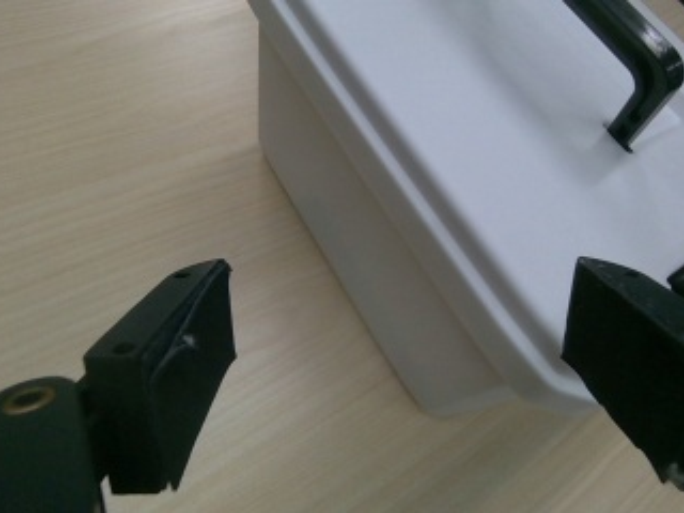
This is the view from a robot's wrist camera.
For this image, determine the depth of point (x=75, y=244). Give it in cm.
26.3 centimeters

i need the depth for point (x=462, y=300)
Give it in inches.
6.2 inches

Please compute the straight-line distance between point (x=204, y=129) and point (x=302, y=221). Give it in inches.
3.7 inches

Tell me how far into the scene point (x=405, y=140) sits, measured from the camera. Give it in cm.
16.5 centimeters

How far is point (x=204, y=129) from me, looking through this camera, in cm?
31.3 centimeters

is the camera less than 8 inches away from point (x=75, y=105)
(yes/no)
No

